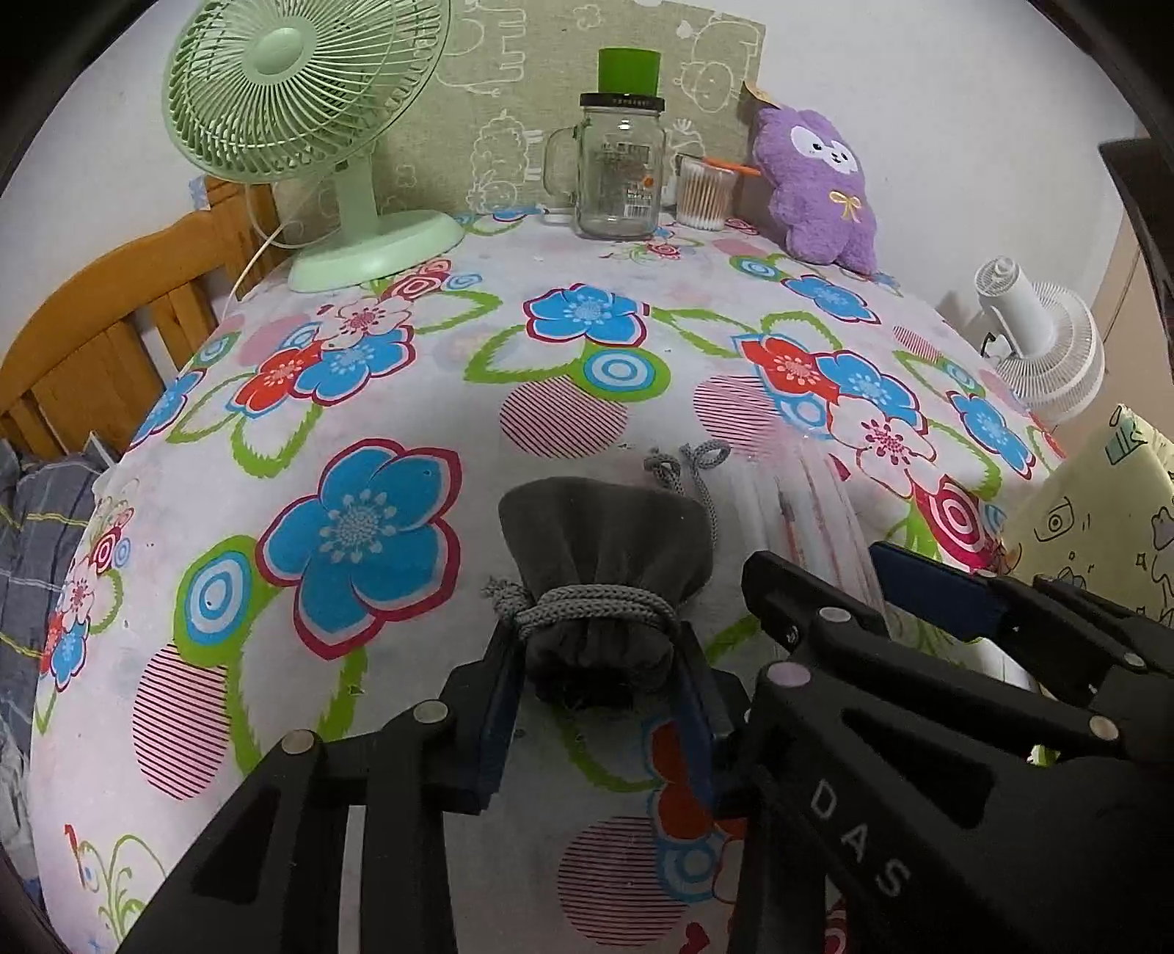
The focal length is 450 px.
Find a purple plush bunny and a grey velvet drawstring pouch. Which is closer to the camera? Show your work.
Purple plush bunny: pixel (821, 207), depth ≈ 32.7 cm
Grey velvet drawstring pouch: pixel (572, 531), depth ≈ 10.8 cm
Depths: 10.8 < 32.7
Closer: grey velvet drawstring pouch
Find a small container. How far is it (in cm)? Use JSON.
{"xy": [706, 187], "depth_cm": 36.2}
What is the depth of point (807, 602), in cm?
9.6
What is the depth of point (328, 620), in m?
0.125
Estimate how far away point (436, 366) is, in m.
0.211
